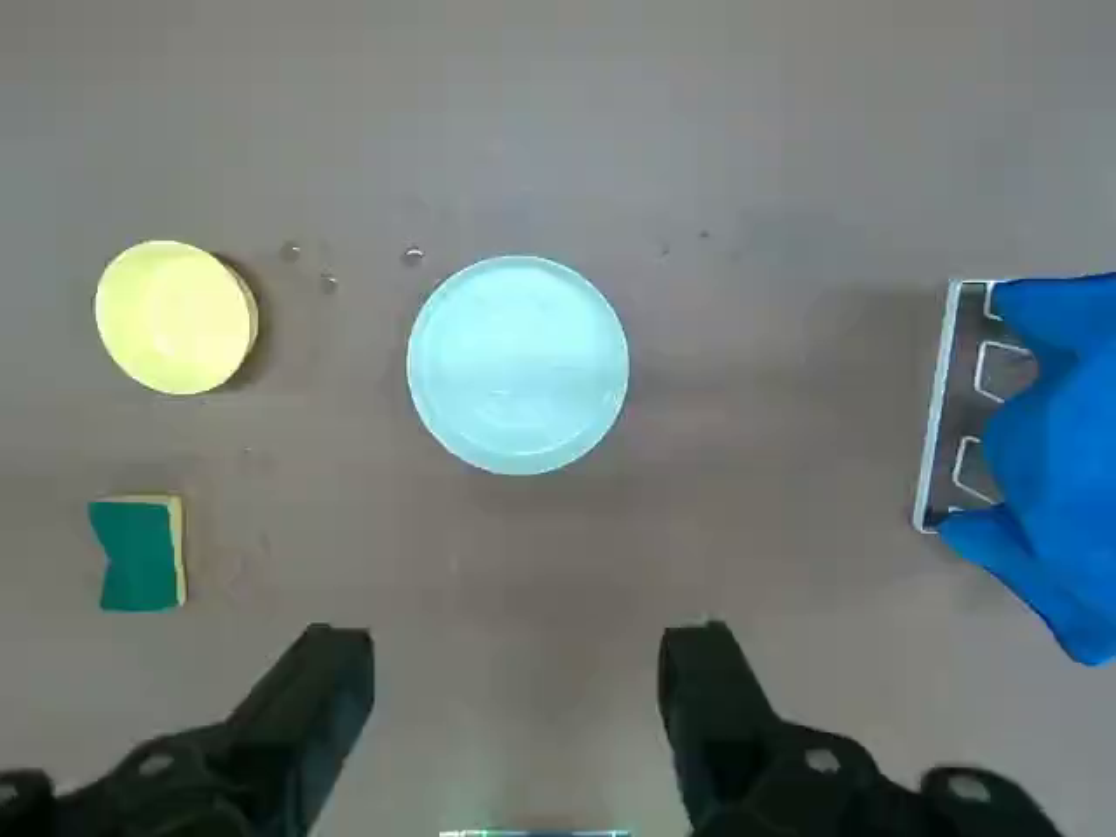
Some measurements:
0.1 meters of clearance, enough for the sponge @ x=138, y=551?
yes
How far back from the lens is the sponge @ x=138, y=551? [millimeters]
587 millimeters
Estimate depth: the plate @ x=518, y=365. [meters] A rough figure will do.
0.58 meters
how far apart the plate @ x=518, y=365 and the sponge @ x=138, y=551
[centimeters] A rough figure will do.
37 centimeters
